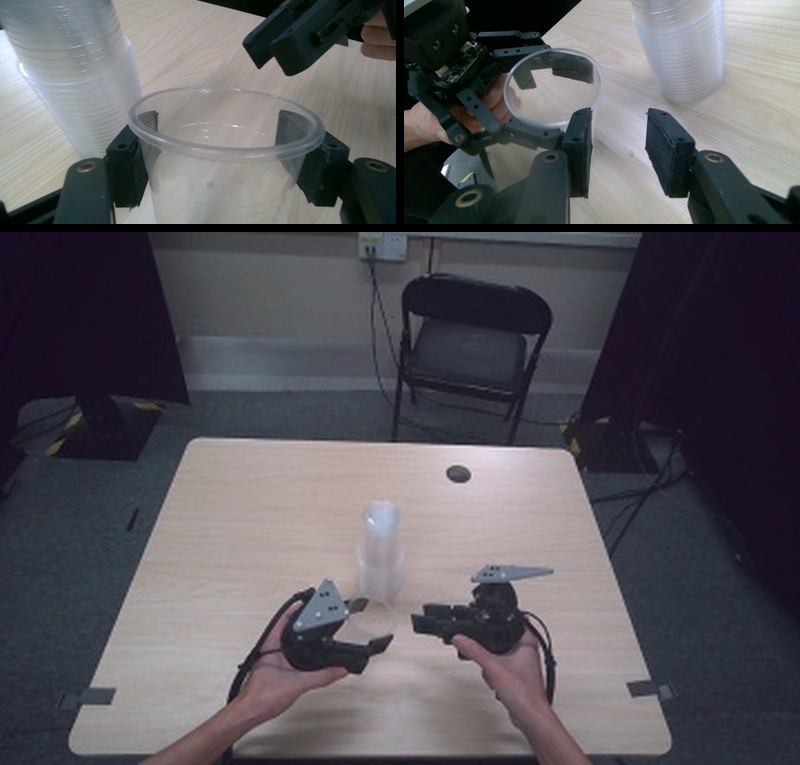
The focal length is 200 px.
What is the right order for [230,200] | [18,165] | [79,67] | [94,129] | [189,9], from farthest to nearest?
1. [189,9]
2. [18,165]
3. [94,129]
4. [79,67]
5. [230,200]

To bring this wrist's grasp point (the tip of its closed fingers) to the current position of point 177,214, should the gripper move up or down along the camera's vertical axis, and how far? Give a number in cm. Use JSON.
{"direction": "down", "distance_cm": 2.9}

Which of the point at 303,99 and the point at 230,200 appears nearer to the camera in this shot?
the point at 230,200

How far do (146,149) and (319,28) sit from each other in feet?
0.34

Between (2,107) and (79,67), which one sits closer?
(79,67)

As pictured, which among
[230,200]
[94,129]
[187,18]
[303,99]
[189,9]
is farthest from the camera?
[189,9]

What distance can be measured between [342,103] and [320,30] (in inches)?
7.59

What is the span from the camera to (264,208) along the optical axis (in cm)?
6.7

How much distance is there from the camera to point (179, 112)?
0.12 meters

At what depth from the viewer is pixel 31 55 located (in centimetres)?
11.2

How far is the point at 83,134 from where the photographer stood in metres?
0.15

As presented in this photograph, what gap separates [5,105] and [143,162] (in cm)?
24.9

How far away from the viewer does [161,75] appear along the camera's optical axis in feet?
0.92

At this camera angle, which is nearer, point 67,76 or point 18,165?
point 67,76

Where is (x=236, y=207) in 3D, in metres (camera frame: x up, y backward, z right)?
(-0.031, -0.065, 0.012)

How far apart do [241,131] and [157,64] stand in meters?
0.21

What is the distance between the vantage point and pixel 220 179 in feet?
0.20

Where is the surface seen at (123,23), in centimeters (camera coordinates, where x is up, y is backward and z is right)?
(17.2, -39.2, -14.5)

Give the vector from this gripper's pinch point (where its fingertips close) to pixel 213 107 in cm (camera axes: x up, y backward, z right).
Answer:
(1.0, -1.7, 0.0)

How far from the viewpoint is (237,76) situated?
28.5cm

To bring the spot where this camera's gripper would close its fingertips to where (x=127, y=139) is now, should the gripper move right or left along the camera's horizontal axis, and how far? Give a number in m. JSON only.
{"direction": "left", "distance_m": 0.036}

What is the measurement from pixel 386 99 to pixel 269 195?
30.1 cm

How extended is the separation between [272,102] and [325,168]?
0.05 metres

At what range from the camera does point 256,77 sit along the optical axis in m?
0.28

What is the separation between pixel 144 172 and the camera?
8.2cm

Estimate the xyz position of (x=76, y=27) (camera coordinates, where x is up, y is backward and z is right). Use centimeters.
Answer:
(4.5, -10.8, -6.5)

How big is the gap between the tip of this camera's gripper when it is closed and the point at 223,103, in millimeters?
22
